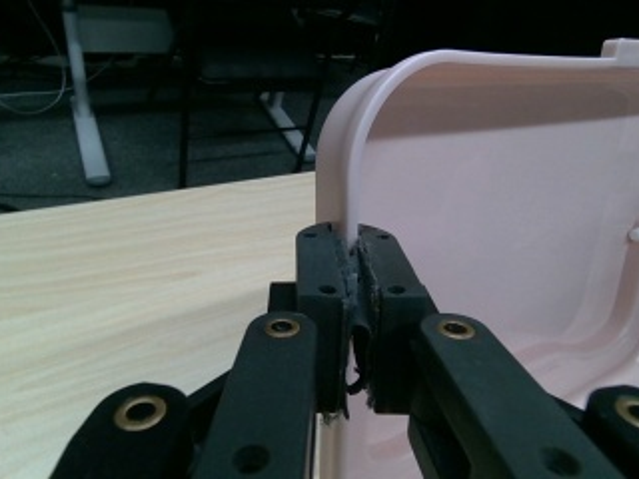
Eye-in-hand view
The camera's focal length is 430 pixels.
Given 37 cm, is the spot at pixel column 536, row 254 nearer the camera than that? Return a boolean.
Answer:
true
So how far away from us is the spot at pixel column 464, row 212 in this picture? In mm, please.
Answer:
178 mm
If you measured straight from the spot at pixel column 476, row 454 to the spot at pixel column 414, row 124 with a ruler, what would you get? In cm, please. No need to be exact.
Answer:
12 cm
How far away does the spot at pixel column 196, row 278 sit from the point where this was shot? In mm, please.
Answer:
376 mm
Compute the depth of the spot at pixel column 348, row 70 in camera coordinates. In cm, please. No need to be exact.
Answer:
238 cm
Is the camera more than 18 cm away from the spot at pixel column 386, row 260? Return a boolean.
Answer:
false
